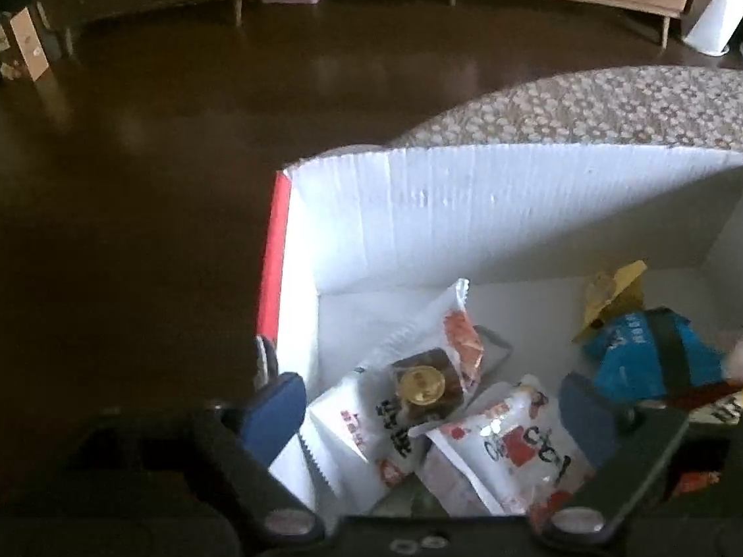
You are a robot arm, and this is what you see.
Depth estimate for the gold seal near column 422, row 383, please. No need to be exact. The distance between the lens and the gold seal near column 422, row 383 is 9 in.
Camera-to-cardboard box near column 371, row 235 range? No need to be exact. The cardboard box near column 371, row 235 sits 11 in from the camera.
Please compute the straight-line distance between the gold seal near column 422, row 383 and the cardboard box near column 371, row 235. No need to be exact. Going straight from the gold seal near column 422, row 383 to the cardboard box near column 371, row 235 covers 4 in.
